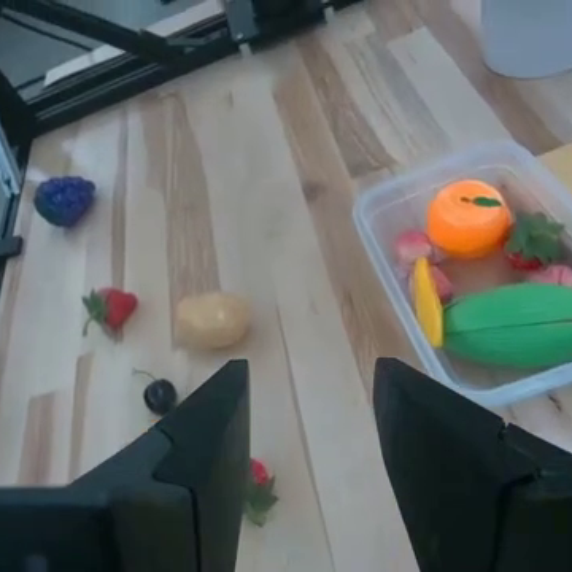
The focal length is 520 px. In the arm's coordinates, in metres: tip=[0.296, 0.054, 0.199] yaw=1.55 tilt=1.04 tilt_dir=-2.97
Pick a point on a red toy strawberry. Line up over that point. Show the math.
Red toy strawberry: pixel (112, 304)
Where the gripper would land: (406, 560)
Error right in the image ≈ -0.204 m
Error up in the image ≈ 0.196 m
Image right, in the arm's axes = (cos(yaw), sin(yaw)) = (cos(1.55), sin(1.55)) = (0.021, 1.000)
Image up, in the arm's axes = (-sin(yaw), cos(yaw)) = (-1.000, 0.021)
Move = error right * image right + error up * image up = -0.204 * (0.021, 1.000) + 0.196 * (-1.000, 0.021) = (-0.200, -0.200) m
Target = tip + move = (0.296, 0.054) + (-0.200, -0.200) = (0.096, -0.146) m
Length of the move = sqrt((-0.200)^2 + (-0.200)^2) = 0.283 m
Already lined up (within 0.02 m)? 0.283 >= 0.02, so no
